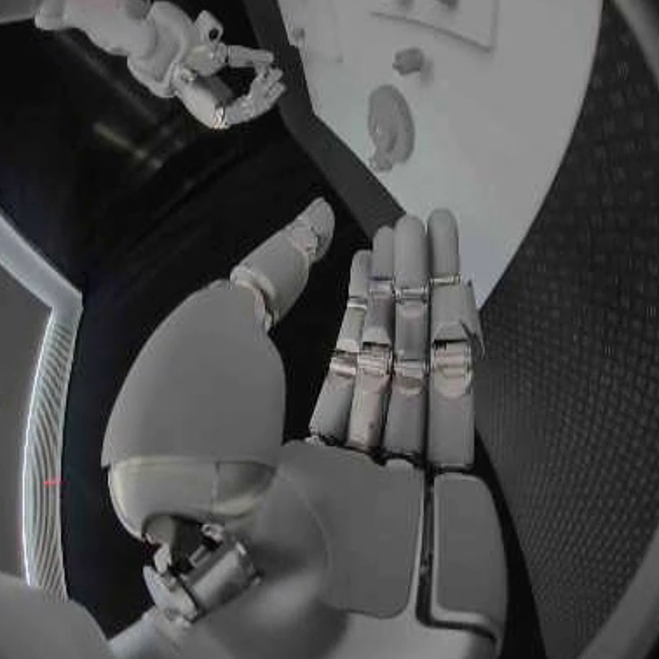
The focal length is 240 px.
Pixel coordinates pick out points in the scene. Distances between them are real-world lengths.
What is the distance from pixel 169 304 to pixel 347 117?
1101 millimetres

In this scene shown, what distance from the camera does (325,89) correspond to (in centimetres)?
28.2

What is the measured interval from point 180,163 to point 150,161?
18.2cm

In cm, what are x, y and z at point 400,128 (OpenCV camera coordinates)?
(6.6, -13.8, 17.2)

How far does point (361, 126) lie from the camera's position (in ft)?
0.834

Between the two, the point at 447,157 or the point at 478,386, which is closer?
the point at 447,157

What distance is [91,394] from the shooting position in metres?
0.869

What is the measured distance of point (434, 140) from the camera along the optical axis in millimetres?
157

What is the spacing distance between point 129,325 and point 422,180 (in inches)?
56.44

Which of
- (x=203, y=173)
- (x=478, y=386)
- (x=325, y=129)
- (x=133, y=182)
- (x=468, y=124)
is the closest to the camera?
(x=468, y=124)

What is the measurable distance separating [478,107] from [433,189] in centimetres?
8.7

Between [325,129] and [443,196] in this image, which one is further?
[325,129]

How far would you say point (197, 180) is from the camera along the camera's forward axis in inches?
48.05

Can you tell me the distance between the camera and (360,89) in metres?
0.210

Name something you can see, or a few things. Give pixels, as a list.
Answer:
- board (558, 46)

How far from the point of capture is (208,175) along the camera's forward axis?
1.242 m

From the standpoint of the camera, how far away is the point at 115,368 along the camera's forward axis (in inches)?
35.86

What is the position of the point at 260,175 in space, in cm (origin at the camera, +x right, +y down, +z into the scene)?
(-40.1, -74.4, 124.9)
